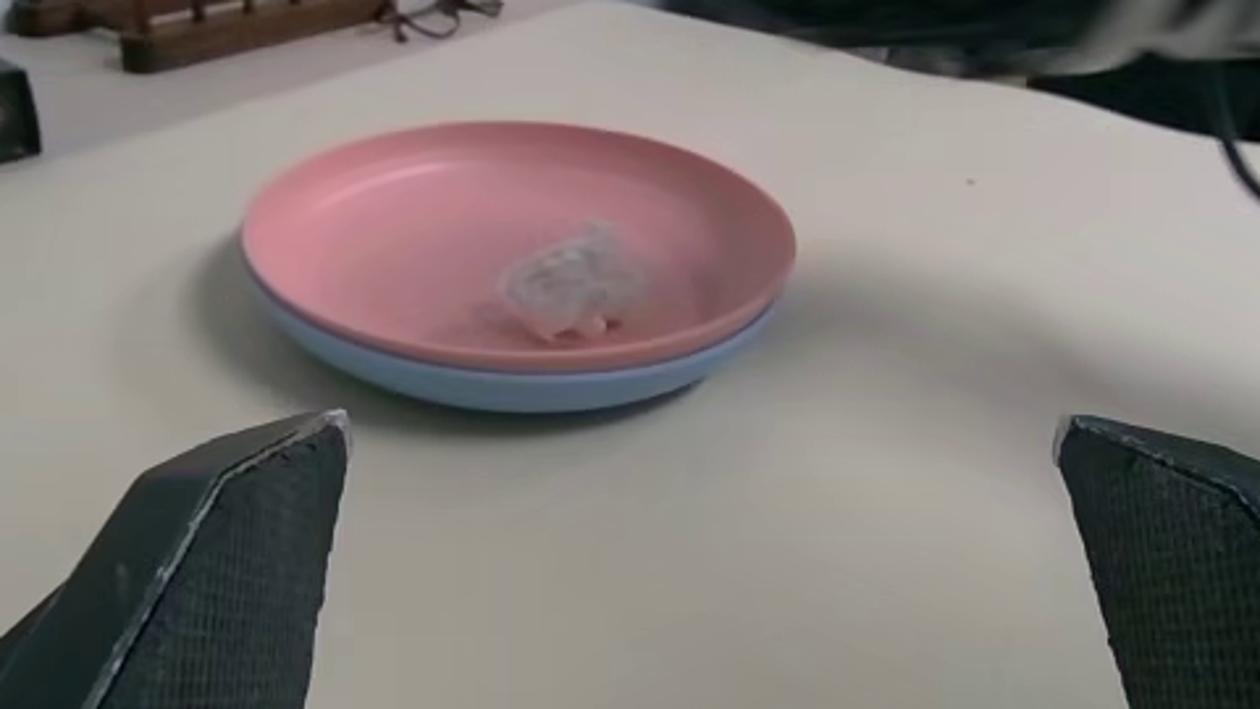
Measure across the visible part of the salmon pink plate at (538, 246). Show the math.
Physical size ≈ 18.5 cm
Edges: (245, 246), (794, 246)
Size in the image = 794 - 245 = 549 px
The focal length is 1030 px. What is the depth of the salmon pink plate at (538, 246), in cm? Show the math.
Distance = focal length × physical size / size in the image = 1030 × 18.5 / 549 = 34.7 cm
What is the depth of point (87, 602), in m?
0.065
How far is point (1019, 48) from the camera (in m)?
0.270
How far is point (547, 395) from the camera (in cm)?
29.1
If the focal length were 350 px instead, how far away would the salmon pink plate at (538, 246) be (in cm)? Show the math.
Distance = focal length × physical size / size in the image = 350 × 18.5 / 549 = 11.8 cm
